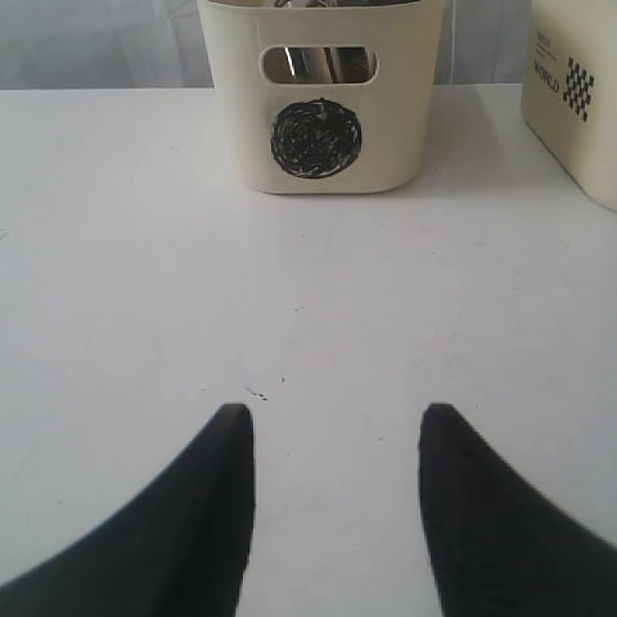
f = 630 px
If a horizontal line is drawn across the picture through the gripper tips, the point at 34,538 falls below it.
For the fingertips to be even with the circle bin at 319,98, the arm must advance 0.355 m.
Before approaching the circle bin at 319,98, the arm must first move 0.008 m left and 0.036 m up.
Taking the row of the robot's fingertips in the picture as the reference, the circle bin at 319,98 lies above it.
